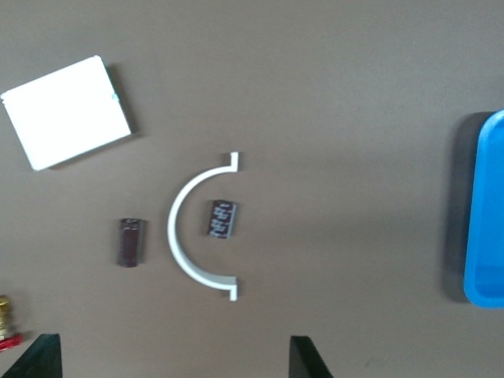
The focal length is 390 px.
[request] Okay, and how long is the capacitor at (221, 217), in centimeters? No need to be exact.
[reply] 5
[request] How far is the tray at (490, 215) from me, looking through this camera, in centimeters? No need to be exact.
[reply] 53
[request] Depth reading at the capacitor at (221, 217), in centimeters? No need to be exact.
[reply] 51
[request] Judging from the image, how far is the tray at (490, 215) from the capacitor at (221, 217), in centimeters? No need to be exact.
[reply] 37
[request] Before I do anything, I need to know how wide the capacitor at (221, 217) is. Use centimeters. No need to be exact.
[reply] 3
